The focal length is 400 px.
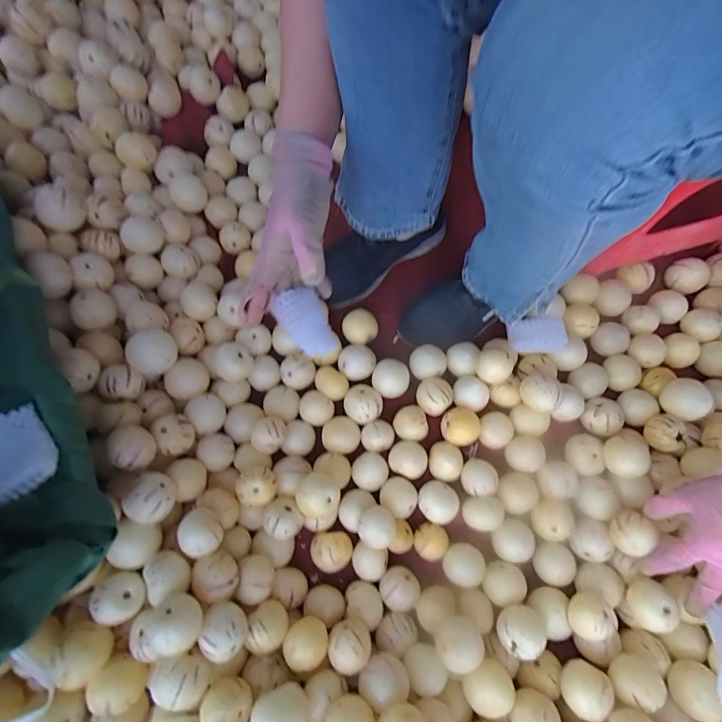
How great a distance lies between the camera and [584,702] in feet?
1.35

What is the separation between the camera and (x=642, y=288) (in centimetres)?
58.0

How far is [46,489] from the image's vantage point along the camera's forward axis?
34.5cm

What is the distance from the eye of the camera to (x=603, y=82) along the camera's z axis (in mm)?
162

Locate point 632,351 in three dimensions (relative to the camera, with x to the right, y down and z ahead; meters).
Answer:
(0.379, -0.013, 0.559)

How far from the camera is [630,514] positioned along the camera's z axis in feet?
1.52

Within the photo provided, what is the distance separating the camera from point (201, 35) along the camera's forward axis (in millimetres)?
720

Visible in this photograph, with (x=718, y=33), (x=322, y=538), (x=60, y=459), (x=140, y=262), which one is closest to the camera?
(x=718, y=33)

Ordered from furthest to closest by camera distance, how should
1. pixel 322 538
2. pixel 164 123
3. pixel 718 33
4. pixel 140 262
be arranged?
pixel 164 123 > pixel 140 262 > pixel 322 538 > pixel 718 33

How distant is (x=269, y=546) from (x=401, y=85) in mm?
505

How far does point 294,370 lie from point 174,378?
0.15m

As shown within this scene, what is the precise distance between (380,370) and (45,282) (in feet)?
1.36

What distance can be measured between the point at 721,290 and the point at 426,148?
1.653 ft

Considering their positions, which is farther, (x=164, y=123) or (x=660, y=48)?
(x=164, y=123)

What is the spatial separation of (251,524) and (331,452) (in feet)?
0.43

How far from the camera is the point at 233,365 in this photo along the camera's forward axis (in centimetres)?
51.8

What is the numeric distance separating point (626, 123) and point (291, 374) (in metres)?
0.45

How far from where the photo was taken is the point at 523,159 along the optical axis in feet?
0.64

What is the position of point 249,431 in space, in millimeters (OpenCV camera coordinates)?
(-150, 94, 536)

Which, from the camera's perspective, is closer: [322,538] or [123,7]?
[322,538]

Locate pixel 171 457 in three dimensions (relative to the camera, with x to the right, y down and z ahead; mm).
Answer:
(-224, 114, 475)

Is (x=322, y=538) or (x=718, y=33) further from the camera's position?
(x=322, y=538)

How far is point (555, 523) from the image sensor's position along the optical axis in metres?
0.49
